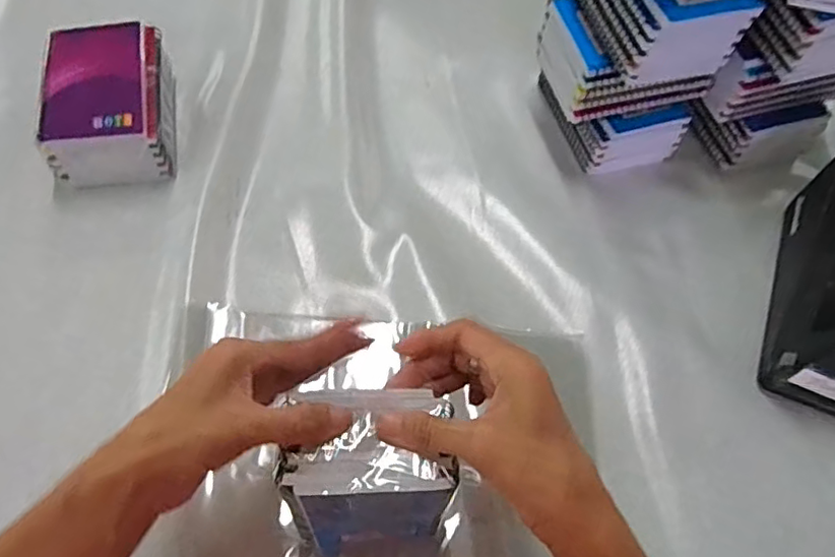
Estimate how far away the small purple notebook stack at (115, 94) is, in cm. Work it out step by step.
Endpoints: (109, 23), (108, 186)
True span ≈ 14.4 cm
Span in the image = √((109 − 108)² + (186 − 23)²) = 163 px
Focal length ≈ 610 px
Distance = focal length × true span / span in the image = 610 × 14.4 / 163 = 53.9 cm
